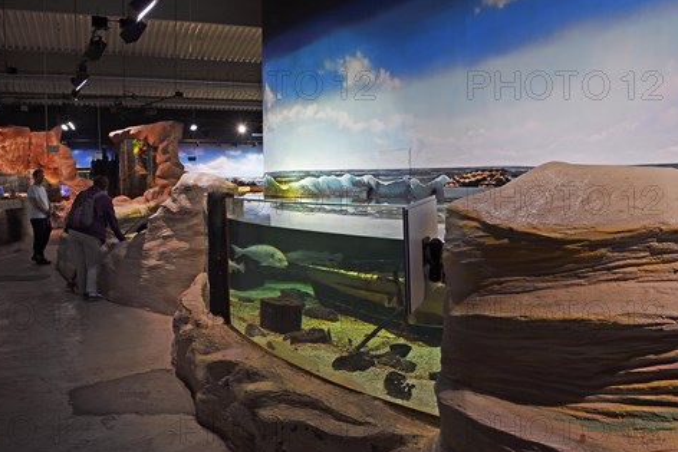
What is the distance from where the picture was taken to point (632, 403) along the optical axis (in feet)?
4.88

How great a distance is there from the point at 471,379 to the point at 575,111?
3.80 m

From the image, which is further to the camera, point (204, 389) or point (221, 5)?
point (221, 5)

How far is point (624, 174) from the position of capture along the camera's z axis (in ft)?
5.58

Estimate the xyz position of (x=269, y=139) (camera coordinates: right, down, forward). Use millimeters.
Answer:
(-1140, -1404, 9730)

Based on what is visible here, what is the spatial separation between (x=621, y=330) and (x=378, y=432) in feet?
4.12

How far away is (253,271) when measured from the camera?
4.06 metres

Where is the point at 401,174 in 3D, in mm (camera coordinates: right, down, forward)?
(718, -595, 6921)

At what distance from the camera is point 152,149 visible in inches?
724

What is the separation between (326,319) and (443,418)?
4.95 feet

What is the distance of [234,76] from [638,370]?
17.9 meters

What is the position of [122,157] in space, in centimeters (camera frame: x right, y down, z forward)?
(-701, -223, 1917)

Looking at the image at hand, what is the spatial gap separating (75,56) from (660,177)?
17682 mm

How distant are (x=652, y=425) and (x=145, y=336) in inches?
183

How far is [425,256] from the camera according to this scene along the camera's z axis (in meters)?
1.89

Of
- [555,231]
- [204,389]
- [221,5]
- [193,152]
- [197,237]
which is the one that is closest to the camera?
[555,231]

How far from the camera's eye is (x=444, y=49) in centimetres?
625

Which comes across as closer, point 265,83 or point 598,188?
point 598,188

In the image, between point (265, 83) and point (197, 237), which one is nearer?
point (197, 237)

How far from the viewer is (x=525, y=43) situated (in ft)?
17.7

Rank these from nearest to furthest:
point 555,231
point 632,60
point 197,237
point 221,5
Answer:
point 555,231
point 632,60
point 197,237
point 221,5

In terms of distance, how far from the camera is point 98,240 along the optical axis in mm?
6947

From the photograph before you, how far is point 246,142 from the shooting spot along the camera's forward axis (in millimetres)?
23478
